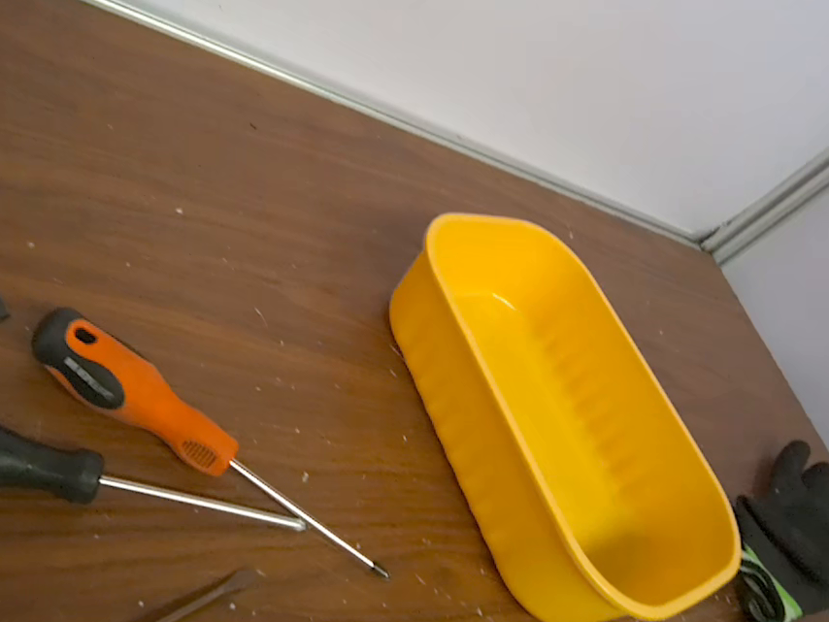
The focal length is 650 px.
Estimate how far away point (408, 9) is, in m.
0.555
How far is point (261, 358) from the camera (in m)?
0.368
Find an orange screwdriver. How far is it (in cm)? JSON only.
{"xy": [110, 377], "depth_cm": 28.5}
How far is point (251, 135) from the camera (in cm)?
48.2
